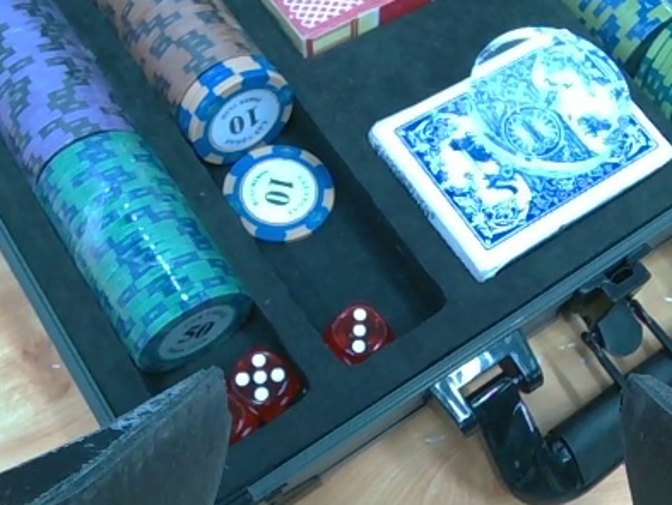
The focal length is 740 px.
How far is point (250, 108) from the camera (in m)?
0.254
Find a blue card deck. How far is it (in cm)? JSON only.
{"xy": [530, 142], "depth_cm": 25.3}
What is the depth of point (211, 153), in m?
0.259
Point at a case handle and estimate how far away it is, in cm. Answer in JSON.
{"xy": [551, 466], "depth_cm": 25.3}
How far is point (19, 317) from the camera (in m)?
0.273
